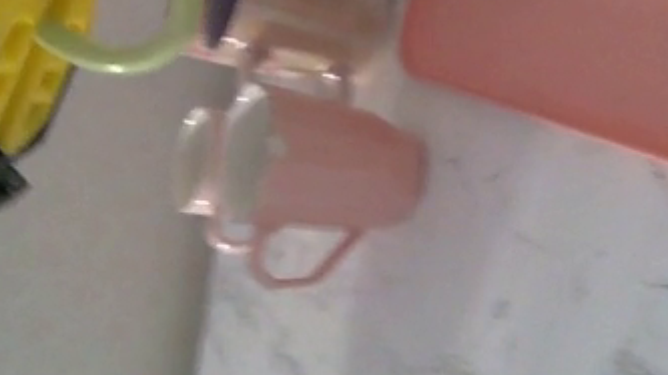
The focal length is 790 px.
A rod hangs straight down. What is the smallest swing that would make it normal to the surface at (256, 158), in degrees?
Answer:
5 degrees
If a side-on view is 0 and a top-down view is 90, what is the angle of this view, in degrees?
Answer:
26 degrees
